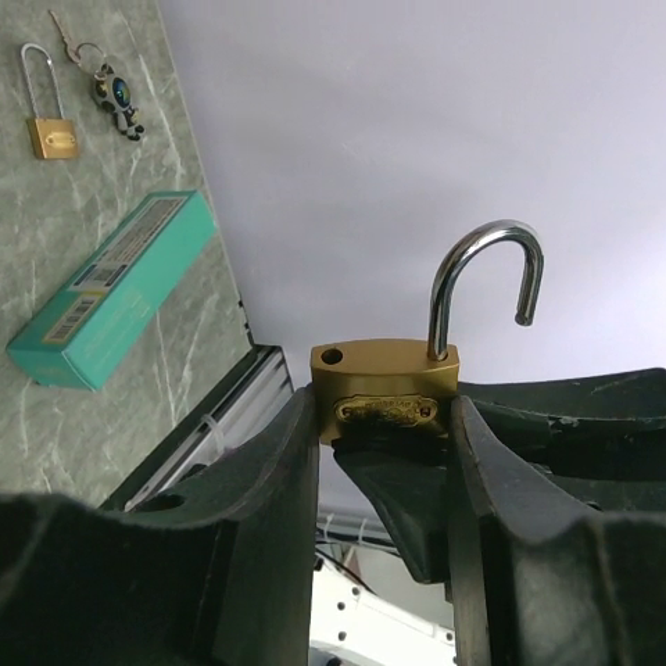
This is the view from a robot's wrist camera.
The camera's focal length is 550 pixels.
The width of the teal box at [78, 339] is 6.3 cm.
In real life, the teal box at [78, 339] is about 19.3 cm long.
Checking the brass padlock at [383, 385] against the teal box at [78, 339], the farther from the camera turns out to be the teal box.
